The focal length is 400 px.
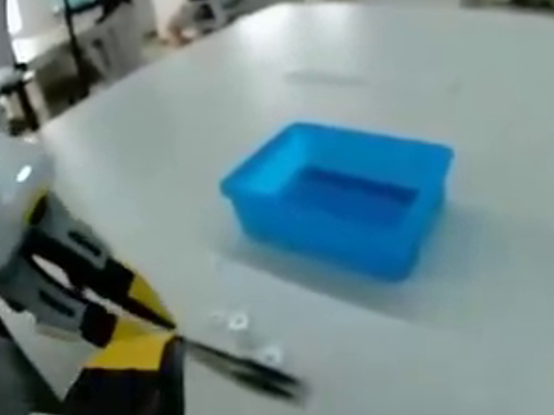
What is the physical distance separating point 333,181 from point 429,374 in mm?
220

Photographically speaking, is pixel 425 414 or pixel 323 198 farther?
pixel 323 198

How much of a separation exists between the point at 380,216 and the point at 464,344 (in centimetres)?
14.4

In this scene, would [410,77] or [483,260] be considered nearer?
[483,260]

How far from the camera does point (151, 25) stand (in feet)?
13.145

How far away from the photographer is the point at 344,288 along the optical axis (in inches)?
11.73

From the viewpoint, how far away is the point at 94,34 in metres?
2.032

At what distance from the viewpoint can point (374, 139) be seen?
359 millimetres

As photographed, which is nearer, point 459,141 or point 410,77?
point 459,141

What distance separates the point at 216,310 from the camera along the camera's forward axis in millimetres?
309

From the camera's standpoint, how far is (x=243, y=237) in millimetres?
370

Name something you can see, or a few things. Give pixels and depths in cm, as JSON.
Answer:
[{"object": "tweezers", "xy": [245, 368], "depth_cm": 26.3}, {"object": "container", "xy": [340, 196], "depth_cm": 37.7}]

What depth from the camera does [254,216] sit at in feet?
1.133

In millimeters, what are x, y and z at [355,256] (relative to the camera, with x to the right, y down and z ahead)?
(59, 38, 300)

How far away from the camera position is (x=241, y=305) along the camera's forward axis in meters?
0.308

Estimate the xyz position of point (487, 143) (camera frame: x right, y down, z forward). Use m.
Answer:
(0.235, -0.069, 0.399)

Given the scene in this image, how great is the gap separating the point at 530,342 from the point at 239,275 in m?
0.229

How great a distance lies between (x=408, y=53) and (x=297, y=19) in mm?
449
